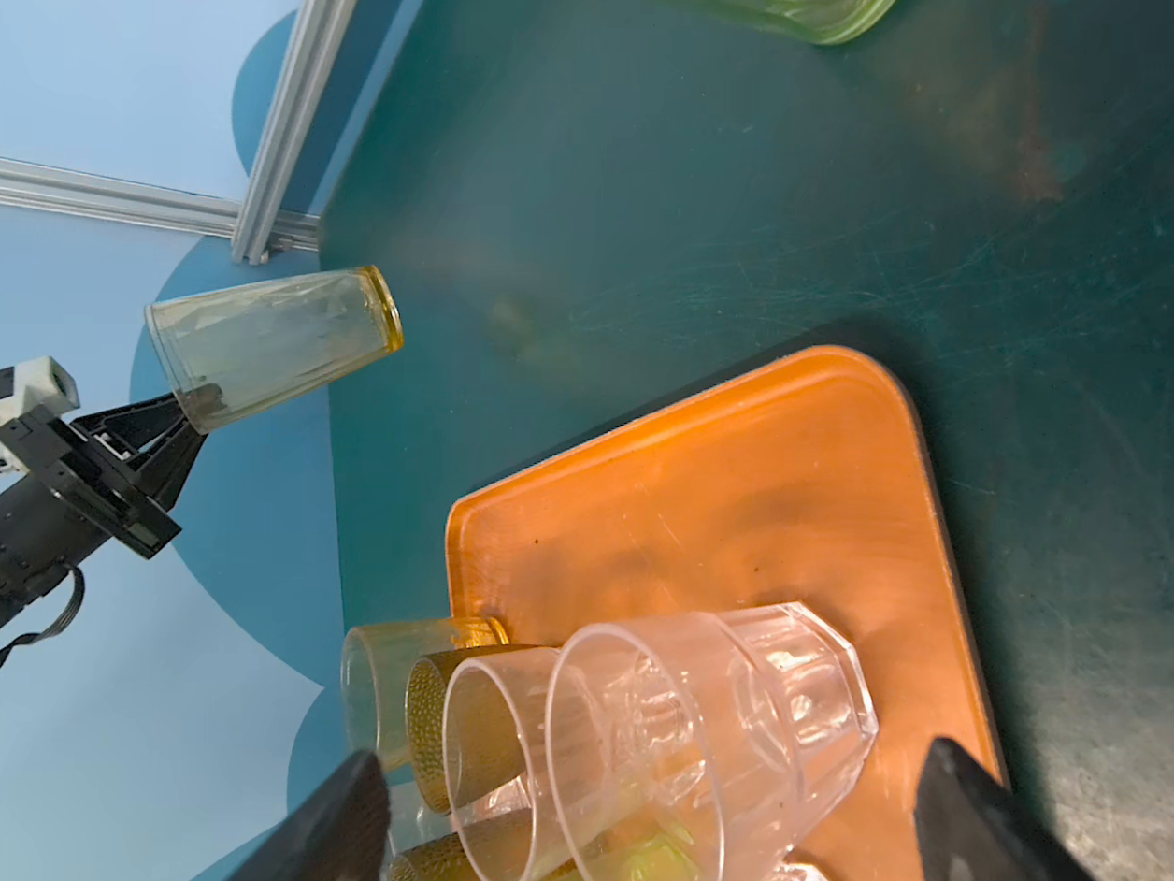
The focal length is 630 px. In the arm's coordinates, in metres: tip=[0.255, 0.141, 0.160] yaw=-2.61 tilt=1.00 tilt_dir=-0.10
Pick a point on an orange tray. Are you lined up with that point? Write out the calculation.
Orange tray: pixel (758, 495)
Going straight down, the gripper lands at: (1022, 614)
Offset right in the image ≈ -0.097 m
Offset up in the image ≈ 0.029 m
Image right, in the arm's axes = (cos(yaw), sin(yaw)) = (cos(-2.61), sin(-2.61)) = (-0.862, -0.507)
Image up, in the arm's axes = (-sin(yaw), cos(yaw)) = (0.507, -0.862)
Move = offset right * image right + offset up * image up = -0.097 * (-0.862, -0.507) + 0.029 * (0.507, -0.862) = (0.098, 0.024) m
New position = tip + move = (0.255, 0.141) + (0.098, 0.024) = (0.353, 0.165) m
Distance to move = sqrt(0.098^2 + 0.024^2) = 0.101 m
Lined up (within 0.02 m)? 0.101 >= 0.02, so no
